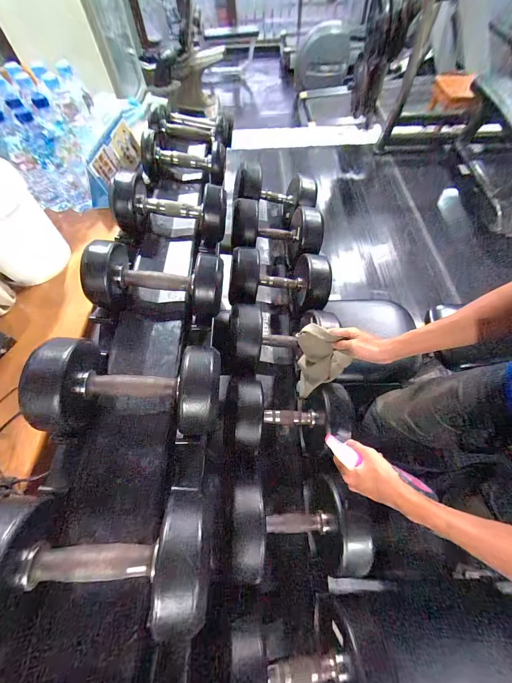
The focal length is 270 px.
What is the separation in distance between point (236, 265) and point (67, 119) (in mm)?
587

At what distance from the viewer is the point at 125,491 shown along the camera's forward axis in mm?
391

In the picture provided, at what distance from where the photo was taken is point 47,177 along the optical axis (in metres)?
0.717

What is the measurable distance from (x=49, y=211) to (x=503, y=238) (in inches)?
110.02

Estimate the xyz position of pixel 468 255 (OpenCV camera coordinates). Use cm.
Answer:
(169.8, -69.1, 218.5)

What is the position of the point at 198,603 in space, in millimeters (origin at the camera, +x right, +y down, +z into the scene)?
(-58, 263, 276)

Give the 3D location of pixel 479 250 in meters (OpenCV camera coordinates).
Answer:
(1.778, -0.726, 2.175)

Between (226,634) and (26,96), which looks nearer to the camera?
(226,634)

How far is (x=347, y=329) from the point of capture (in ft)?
1.832

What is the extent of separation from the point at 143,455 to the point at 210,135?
2.739ft

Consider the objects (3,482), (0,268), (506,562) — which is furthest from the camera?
(0,268)

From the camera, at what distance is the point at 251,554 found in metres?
0.481

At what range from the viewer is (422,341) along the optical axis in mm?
491

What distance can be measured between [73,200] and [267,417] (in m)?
0.807

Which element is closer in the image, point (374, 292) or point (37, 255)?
point (37, 255)

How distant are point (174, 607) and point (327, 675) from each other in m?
0.404

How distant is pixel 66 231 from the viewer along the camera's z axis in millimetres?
752

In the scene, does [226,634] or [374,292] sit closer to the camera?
[226,634]

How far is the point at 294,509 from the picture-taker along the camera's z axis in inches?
23.88

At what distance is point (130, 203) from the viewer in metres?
0.586

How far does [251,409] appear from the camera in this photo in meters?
0.584

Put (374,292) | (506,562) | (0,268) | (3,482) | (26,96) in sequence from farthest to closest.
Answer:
1. (374,292)
2. (26,96)
3. (0,268)
4. (3,482)
5. (506,562)

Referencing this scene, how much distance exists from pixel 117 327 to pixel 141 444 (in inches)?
8.46
